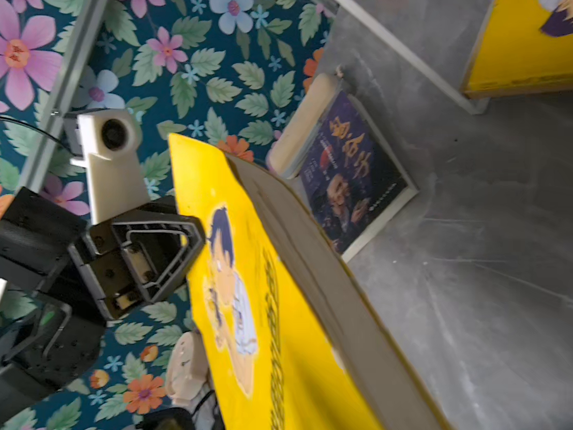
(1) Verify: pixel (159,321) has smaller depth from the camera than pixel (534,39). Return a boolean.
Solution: false
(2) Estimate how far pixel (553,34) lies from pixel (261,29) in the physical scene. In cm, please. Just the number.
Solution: 56.7
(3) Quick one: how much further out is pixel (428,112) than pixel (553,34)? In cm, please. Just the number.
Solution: 14.9
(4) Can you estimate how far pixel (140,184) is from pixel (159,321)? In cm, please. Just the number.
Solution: 53.5
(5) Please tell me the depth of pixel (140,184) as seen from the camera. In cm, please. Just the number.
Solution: 28.8
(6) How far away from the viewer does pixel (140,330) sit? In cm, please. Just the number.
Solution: 72.5
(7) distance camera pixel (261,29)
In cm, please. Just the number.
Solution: 73.4
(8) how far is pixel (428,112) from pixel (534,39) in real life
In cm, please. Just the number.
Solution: 14.1
